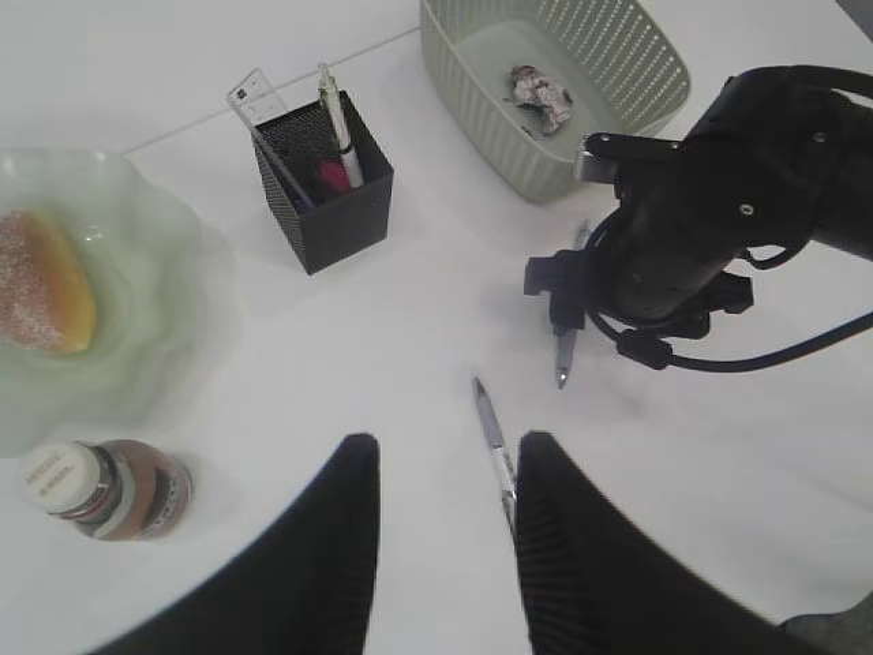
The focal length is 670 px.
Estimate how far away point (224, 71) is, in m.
0.586
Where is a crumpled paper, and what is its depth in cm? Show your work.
Position in the image: (540, 94)
Endpoints: (512, 70), (565, 123)
Size in the image = √((565 - 512)² + (123 - 70)²) = 75 px
True size ≈ 6.9 cm
Distance = focal length × true size / size in the image = 670 × 6.9 / 75 = 61.6 cm
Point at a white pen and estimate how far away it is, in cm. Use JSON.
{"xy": [337, 123], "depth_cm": 46.2}
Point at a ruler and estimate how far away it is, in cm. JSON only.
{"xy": [258, 108], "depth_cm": 43.7}
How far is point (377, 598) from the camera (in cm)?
46.1
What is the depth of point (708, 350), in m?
0.554
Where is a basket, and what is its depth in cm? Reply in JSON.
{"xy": [600, 41], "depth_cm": 58.7}
